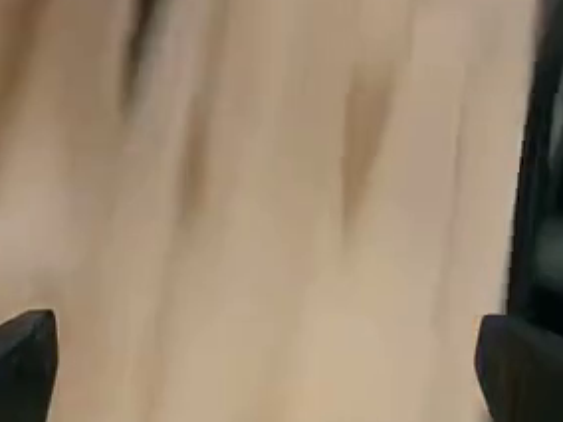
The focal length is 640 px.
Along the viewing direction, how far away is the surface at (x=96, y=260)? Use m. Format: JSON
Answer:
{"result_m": 0.339}
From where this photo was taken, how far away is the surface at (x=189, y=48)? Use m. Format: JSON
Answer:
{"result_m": 0.374}
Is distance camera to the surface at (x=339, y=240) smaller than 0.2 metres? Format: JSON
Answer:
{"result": false}
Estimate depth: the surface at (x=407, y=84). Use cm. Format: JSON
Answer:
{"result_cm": 43.0}
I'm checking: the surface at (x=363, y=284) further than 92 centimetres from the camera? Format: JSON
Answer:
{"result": false}
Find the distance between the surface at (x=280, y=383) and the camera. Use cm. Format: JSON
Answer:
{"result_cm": 37.2}
